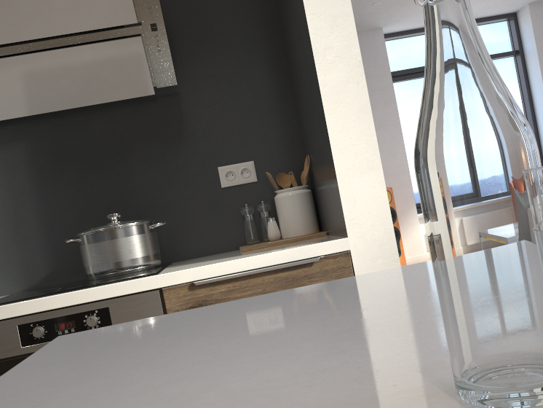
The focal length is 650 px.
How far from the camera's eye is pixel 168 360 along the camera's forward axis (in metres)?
0.62

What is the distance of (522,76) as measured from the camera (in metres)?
8.68

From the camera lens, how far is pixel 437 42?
1.12 ft

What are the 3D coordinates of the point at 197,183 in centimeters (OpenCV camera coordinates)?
(-30, -8, 259)

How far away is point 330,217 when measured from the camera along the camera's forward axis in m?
2.28

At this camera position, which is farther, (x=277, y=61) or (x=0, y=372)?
(x=277, y=61)

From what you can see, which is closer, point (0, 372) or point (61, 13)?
point (0, 372)

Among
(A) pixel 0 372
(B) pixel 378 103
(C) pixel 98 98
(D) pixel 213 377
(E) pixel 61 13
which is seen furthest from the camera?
(B) pixel 378 103

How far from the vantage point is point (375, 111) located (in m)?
8.11

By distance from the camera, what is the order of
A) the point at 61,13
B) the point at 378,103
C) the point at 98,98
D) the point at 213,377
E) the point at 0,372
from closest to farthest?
the point at 213,377
the point at 0,372
the point at 61,13
the point at 98,98
the point at 378,103

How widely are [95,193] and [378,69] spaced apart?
242 inches

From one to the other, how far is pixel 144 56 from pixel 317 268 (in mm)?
1050

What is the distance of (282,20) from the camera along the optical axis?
2536mm

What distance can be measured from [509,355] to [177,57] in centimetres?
243

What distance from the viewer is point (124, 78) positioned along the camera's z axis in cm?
246

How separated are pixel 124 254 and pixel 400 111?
6880 millimetres

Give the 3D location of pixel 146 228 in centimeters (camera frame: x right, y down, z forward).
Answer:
(-45, 9, 233)

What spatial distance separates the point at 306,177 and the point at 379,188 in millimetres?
500

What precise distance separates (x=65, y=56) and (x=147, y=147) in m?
0.45

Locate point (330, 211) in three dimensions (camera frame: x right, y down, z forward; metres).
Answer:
(0.21, 0.03, 2.27)

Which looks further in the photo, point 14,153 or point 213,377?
point 14,153

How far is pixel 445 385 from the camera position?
1.25 feet

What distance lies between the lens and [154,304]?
1.98 meters
